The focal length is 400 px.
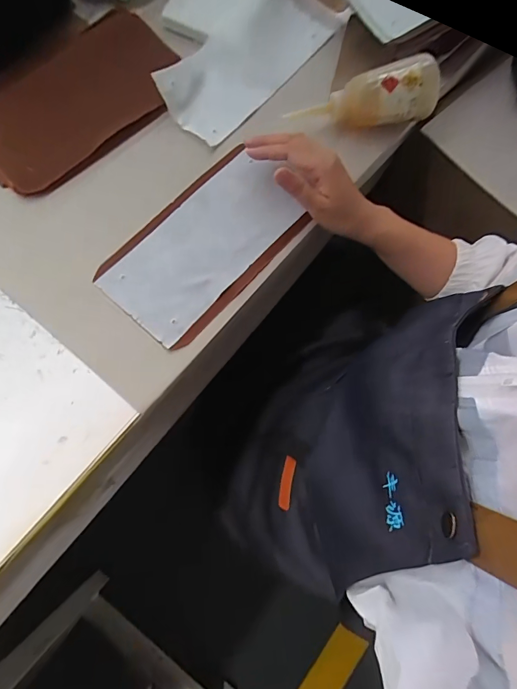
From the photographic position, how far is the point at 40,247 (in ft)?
1.607

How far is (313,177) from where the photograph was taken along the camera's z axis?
41.5cm

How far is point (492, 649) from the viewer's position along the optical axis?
192 millimetres

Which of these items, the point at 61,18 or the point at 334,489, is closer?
the point at 334,489

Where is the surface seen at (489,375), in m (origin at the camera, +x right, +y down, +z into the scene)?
(0.147, 0.020, 0.256)

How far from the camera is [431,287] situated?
49.0 cm

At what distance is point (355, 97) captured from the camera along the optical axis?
18.59 inches

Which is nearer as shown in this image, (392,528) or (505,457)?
(505,457)

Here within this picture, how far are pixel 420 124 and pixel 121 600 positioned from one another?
126.1cm

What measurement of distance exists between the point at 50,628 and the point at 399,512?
0.834 meters

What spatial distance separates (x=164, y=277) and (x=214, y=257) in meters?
0.058

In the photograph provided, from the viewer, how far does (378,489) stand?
30.0 centimetres

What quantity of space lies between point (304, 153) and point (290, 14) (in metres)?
0.268

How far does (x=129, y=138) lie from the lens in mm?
468

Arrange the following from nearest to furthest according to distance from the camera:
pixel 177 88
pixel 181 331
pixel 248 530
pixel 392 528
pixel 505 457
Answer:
pixel 505 457
pixel 392 528
pixel 181 331
pixel 177 88
pixel 248 530

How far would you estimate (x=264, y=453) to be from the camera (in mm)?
516

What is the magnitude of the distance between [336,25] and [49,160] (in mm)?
491

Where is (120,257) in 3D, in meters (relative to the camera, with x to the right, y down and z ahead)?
(-0.148, -0.093, 0.431)

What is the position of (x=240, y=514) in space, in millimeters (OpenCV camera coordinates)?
(-26, 244, 574)

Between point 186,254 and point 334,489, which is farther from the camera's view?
point 186,254

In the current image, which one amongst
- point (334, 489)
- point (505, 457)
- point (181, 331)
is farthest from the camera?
point (181, 331)

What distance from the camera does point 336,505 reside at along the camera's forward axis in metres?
0.355

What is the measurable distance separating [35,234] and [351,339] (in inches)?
16.72
